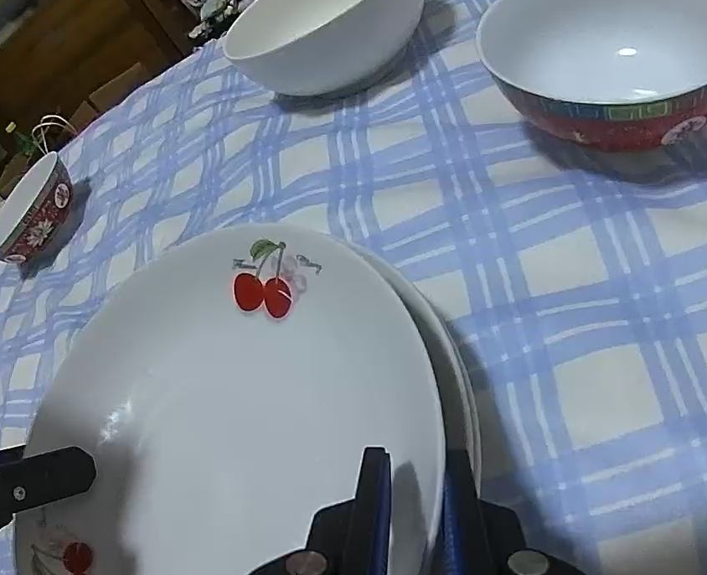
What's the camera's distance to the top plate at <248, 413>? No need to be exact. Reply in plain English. Maybe 19 cm.
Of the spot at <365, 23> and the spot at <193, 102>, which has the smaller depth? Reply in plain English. The spot at <365, 23>.
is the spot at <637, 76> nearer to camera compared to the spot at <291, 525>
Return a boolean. false
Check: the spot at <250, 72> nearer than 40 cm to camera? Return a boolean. true
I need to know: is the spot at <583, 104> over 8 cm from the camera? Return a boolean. true
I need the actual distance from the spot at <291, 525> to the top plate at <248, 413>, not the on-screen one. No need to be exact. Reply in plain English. It's about 5 cm.
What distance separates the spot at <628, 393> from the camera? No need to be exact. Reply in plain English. Depth: 14 cm.
